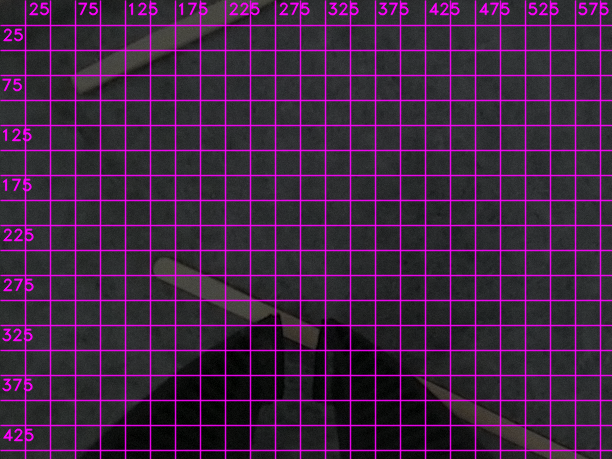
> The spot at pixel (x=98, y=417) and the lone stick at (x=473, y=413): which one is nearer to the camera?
the spot at pixel (x=98, y=417)
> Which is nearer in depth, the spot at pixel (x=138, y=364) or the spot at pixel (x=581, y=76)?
the spot at pixel (x=138, y=364)
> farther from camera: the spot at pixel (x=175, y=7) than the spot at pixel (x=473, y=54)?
no
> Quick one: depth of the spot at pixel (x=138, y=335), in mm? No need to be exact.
134 millimetres
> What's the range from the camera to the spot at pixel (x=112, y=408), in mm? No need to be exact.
130 millimetres
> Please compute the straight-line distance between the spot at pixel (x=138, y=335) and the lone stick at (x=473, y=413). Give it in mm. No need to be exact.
99 millimetres
